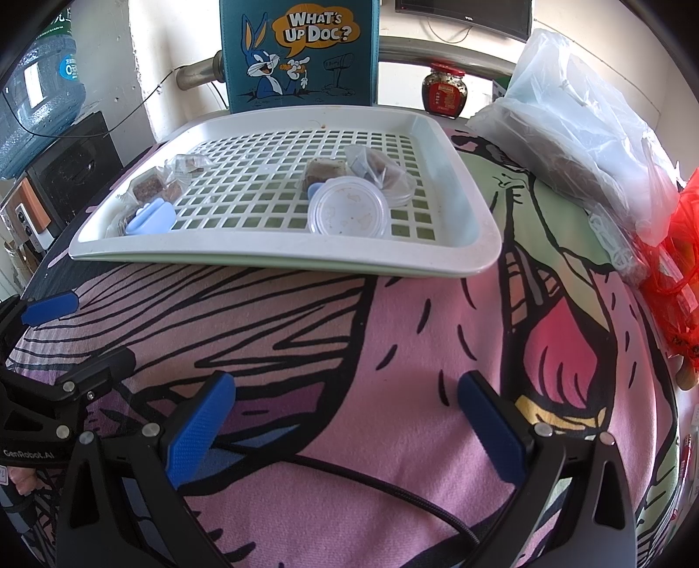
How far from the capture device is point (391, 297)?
0.463 feet

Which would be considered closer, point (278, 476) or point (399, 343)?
point (278, 476)

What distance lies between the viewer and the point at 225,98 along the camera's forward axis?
0.534 metres

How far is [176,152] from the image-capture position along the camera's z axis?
0.245m

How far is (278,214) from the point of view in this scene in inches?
6.57

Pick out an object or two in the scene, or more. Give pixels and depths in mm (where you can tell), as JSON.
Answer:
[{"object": "red-lidded jar", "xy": [446, 90], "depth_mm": 335}, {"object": "black cable", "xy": [392, 489]}, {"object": "water bottle", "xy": [35, 88]}, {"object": "red mesh bag", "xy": [682, 262]}, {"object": "light blue clip", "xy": [153, 219], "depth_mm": 150}, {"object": "clear plastic bag", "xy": [568, 127]}]

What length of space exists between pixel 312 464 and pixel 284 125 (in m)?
0.331

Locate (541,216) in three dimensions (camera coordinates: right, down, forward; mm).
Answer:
(181, -73, 192)

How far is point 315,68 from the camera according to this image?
0.316 m

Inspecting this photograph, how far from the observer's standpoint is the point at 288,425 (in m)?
0.102

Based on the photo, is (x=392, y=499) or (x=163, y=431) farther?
(x=392, y=499)

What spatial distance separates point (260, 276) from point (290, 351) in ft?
0.170

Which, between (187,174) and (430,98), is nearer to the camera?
(187,174)

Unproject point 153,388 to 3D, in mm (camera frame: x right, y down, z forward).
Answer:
(-101, 49, 107)

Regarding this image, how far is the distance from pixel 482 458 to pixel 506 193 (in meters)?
0.228

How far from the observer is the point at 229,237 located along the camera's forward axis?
0.115 metres

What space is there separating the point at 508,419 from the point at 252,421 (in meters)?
0.100

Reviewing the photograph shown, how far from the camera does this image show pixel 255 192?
0.186m
